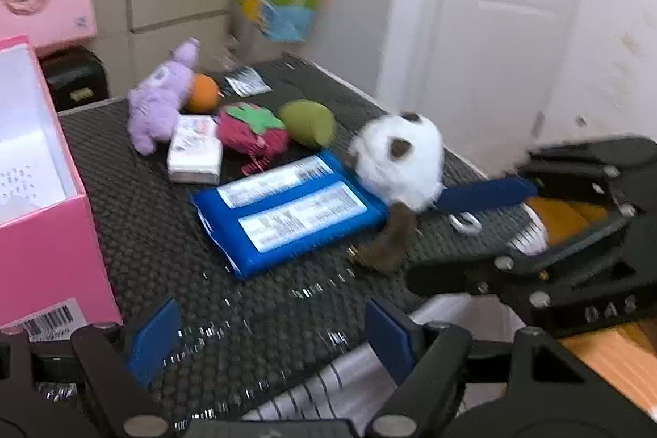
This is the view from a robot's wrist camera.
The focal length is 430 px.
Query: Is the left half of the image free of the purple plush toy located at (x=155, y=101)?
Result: No.
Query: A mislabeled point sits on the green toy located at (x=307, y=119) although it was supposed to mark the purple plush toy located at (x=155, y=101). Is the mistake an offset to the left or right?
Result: Right.
